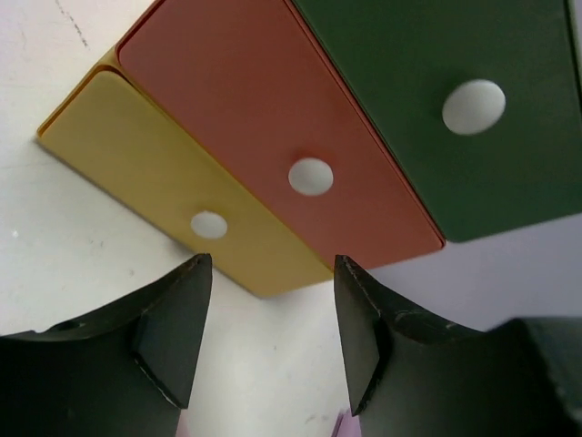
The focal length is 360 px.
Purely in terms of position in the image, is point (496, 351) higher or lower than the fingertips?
In the image, point (496, 351) appears lower than the fingertips.
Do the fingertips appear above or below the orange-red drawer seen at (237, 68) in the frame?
The fingertips appear below the orange-red drawer seen at (237, 68) in the frame.
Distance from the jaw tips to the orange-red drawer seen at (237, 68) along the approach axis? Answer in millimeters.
54 mm along the approach axis.
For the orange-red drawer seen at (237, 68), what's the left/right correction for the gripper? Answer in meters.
Maybe 0.013 m left.
